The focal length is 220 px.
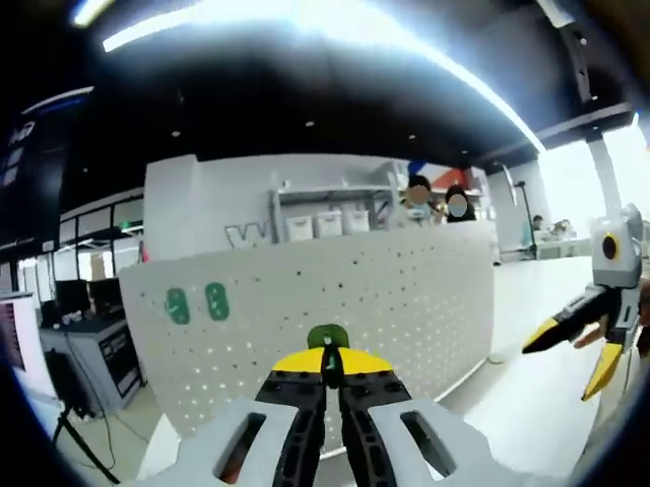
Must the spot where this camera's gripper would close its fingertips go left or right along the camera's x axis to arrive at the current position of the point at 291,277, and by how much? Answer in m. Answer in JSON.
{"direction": "left", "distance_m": 0.041}

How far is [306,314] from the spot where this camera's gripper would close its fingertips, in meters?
0.14

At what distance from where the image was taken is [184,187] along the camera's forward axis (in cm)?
216.6

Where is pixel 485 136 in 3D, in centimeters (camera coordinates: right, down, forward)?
(286.5, -202.2, 274.3)

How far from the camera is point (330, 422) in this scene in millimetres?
252

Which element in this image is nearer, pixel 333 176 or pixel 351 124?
pixel 351 124

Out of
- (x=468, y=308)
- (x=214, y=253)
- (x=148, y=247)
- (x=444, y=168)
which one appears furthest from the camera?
(x=444, y=168)

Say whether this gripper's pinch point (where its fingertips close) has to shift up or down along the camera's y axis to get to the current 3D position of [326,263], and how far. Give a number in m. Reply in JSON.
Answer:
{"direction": "up", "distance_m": 0.031}

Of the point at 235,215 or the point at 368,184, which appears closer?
the point at 235,215

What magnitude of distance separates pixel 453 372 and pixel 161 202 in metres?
2.98

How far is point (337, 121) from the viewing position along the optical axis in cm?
230.3

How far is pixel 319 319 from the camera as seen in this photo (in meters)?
0.26

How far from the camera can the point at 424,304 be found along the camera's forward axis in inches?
12.80

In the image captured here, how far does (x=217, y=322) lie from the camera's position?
8.58 inches

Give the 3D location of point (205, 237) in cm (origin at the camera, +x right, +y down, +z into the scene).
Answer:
(-150.9, -11.9, 234.8)

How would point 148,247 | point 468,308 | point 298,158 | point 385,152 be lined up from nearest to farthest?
point 468,308 → point 148,247 → point 298,158 → point 385,152

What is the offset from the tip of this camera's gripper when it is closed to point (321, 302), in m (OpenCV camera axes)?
(-0.006, 0.019, 0.141)

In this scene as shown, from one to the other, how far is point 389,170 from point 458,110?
1450 millimetres

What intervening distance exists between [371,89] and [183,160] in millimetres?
2425

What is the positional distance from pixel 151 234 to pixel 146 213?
0.961 feet

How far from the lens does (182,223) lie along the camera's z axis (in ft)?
7.02

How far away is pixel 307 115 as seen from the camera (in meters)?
2.11

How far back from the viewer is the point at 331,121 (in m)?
2.28

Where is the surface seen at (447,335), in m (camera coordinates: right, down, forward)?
(0.230, 0.169, 0.346)

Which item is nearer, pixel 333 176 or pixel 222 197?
pixel 222 197

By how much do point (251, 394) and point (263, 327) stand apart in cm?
10.0

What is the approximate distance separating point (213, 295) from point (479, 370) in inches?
23.18
